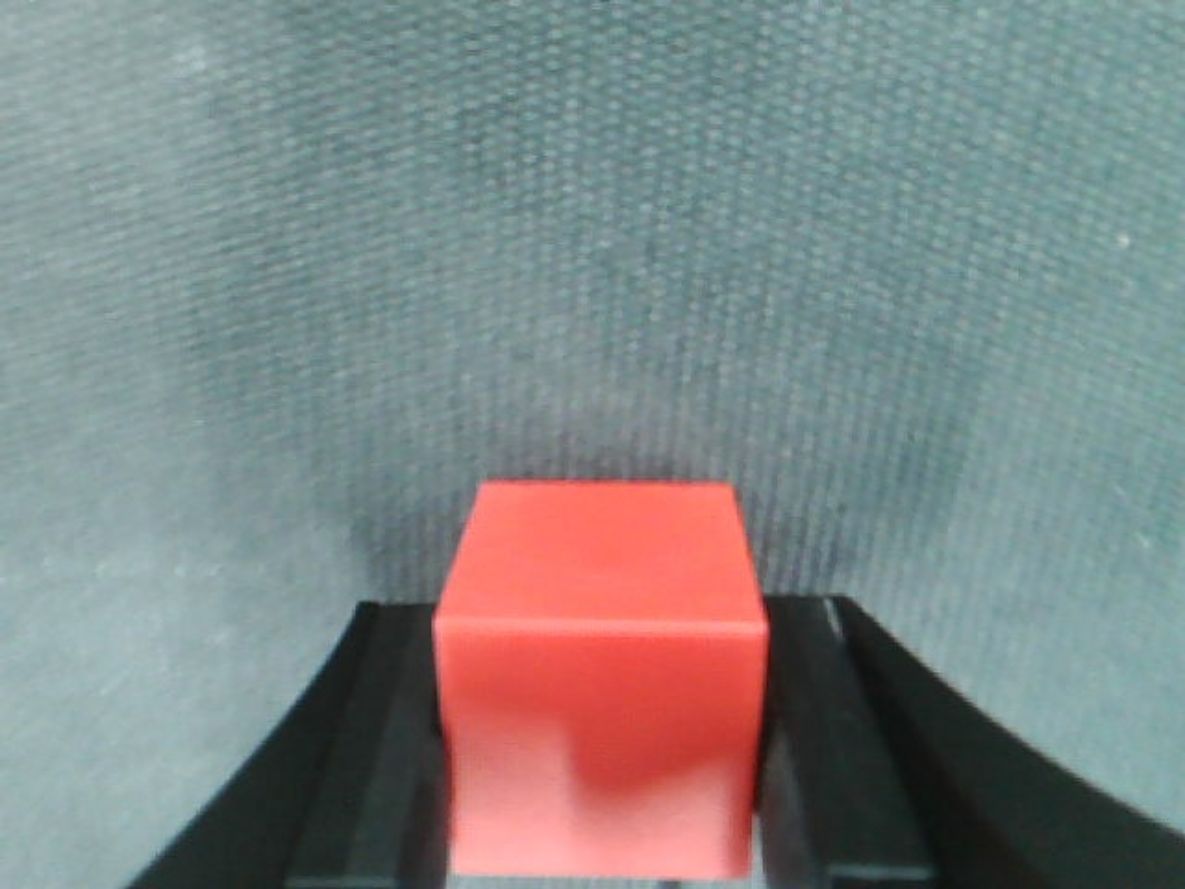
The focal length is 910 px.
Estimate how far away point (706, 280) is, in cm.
11.4
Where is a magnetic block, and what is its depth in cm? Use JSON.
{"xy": [602, 634], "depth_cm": 9.2}
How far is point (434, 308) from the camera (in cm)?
11.6
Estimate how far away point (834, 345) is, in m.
0.116
